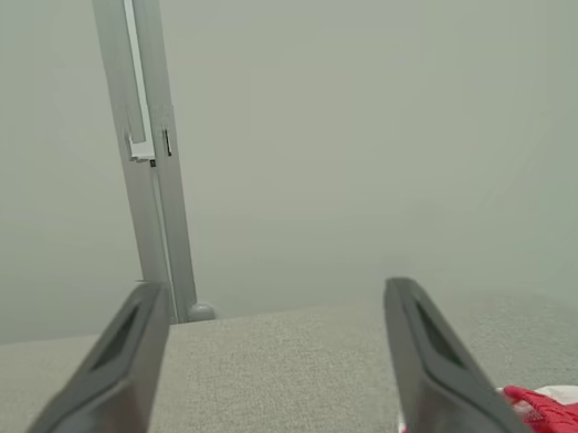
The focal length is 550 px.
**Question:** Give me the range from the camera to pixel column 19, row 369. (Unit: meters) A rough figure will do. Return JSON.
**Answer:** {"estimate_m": 0.43}

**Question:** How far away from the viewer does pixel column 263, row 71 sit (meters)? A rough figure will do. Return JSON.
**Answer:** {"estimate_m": 0.74}

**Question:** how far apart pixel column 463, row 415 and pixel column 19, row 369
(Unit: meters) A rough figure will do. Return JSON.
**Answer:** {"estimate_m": 0.45}

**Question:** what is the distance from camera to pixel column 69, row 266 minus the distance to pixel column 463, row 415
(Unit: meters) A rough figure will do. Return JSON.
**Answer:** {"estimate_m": 0.68}

